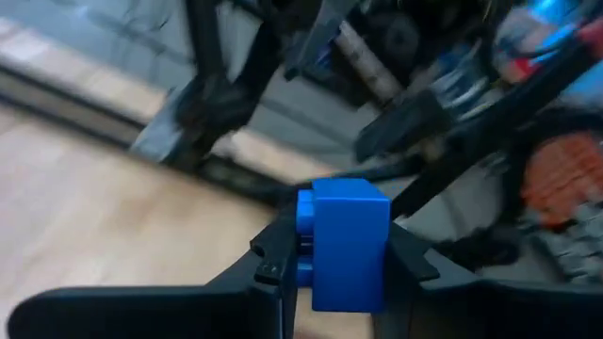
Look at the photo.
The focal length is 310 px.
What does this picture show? A black gripper holds a blue block above a light wood-coloured surface, with blurry dark equipment in the background.
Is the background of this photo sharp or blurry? The background is blurry.
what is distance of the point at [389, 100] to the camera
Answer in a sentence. Its depth is about 20.8 cm.
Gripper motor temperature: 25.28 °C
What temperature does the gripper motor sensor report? 25.28 °C
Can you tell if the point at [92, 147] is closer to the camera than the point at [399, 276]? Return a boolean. false
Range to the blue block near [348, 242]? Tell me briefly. Depth: 7.8 cm.
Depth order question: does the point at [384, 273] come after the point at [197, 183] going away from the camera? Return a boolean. false
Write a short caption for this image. Blue block in a black gripper
